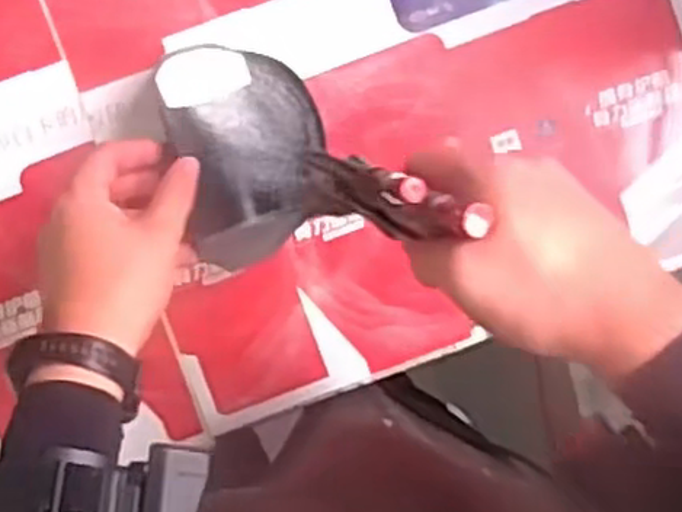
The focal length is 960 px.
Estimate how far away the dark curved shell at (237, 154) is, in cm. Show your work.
Opposite edges: (235, 49), (235, 271)
Real size ≈ 14.2 cm
Size in the image = 271 - 49 = 222 px
Distance from the camera = focal length × real size / size in the image = 960 × 14.2 / 222 = 61.4 cm
